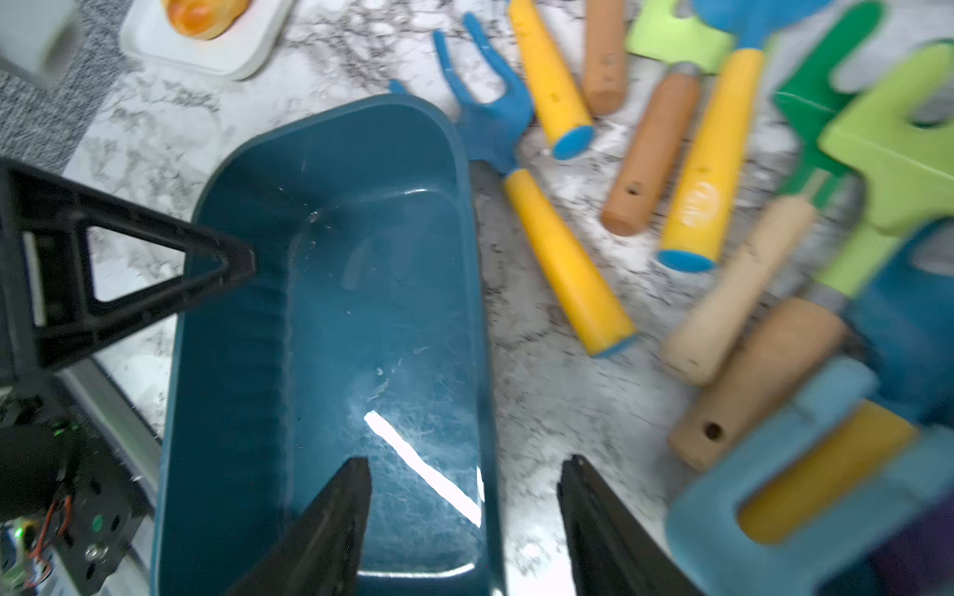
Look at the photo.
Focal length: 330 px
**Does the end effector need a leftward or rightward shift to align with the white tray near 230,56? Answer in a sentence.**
To bring the tool in line with the white tray near 230,56, nudge it left.

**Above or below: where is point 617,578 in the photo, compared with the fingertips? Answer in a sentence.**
In the photo, point 617,578 is below the fingertips.

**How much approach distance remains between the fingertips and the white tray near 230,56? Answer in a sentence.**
The white tray near 230,56 lies ahead of the gripper tips, along the gripper axis, by 12.5 in.

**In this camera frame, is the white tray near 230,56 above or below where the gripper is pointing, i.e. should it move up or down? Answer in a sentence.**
To point right at the white tray near 230,56, the image-frame shift for the gripper is up.

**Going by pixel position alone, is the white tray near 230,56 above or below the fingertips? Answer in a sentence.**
The white tray near 230,56 appears above the fingertips in the photo.

